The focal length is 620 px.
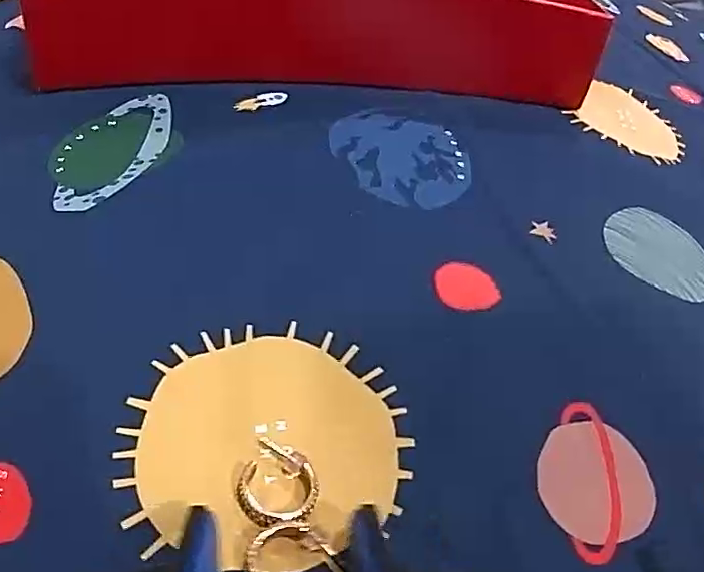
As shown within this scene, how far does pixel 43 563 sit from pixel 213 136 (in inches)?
6.05

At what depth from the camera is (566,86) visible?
0.839ft

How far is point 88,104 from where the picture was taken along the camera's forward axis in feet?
0.722

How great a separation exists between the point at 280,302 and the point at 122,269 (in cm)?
4.6

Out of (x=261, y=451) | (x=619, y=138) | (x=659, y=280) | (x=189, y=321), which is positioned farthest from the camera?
(x=619, y=138)

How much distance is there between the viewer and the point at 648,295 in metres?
0.192

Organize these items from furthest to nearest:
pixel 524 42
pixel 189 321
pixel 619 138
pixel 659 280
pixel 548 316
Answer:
pixel 619 138
pixel 524 42
pixel 659 280
pixel 548 316
pixel 189 321

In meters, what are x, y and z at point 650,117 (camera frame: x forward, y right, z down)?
(0.284, 0.154, -0.089)

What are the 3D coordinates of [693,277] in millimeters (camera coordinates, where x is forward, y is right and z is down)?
(203, 126, -6)

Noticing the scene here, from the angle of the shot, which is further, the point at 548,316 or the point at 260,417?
the point at 548,316

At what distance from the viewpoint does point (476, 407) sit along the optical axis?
15.2 centimetres

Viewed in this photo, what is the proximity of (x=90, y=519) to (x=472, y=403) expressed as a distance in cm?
9.6

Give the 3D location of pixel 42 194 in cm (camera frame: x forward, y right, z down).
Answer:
(18.2, -10.0, -3.2)

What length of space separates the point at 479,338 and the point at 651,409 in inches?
2.17

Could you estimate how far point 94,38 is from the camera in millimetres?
212

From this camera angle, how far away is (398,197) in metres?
0.202

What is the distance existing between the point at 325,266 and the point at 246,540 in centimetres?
8.2

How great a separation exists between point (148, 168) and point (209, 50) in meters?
0.062

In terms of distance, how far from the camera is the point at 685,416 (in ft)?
0.524

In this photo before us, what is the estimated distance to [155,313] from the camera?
15.6 centimetres

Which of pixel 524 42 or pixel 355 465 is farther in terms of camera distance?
pixel 524 42

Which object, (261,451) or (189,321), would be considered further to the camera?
(189,321)

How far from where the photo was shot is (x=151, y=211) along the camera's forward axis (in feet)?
0.597
